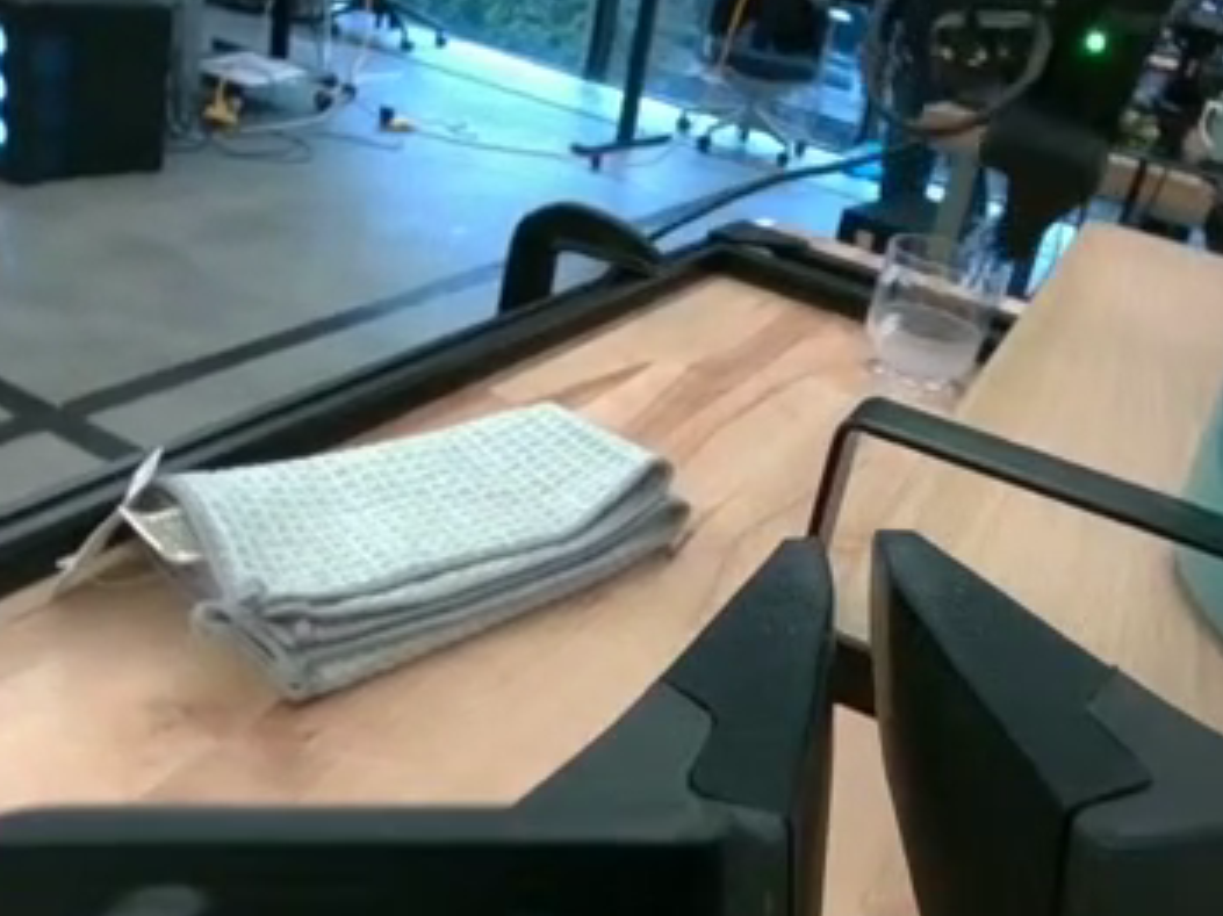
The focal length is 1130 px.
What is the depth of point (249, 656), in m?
0.34
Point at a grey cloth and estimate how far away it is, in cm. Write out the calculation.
Location: (374, 548)
Edges: (195, 597), (677, 501)
Size in the image = √((677 - 195)² + (597 - 501)²) = 491 px
Physical size ≈ 17.7 cm
Distance from the camera = focal length × physical size / size in the image = 1130 × 17.7 / 491 = 40.7 cm
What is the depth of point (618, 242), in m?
0.73
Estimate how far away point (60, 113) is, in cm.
307.3
